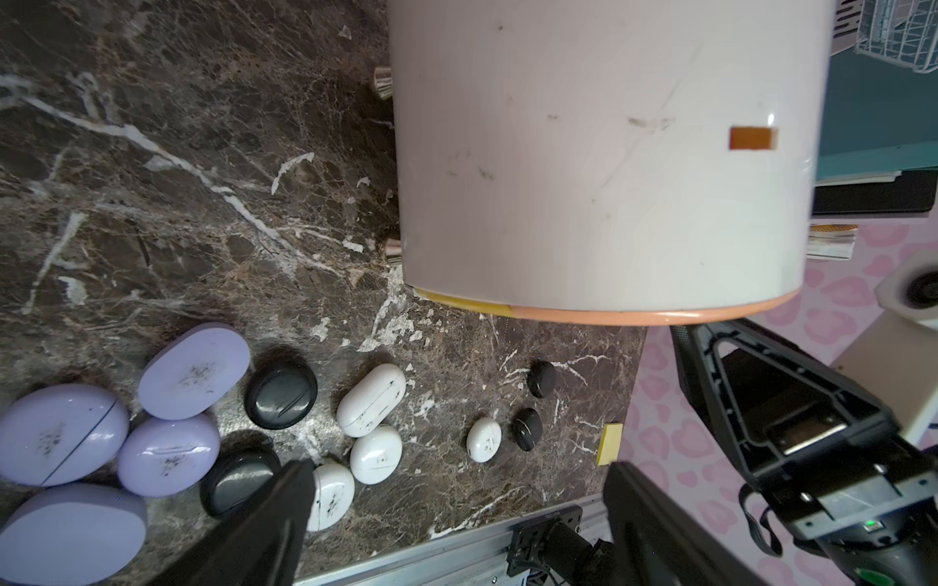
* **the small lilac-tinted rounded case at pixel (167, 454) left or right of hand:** left
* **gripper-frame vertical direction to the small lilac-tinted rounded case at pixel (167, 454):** down
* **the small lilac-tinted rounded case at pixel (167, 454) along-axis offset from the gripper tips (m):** 0.073
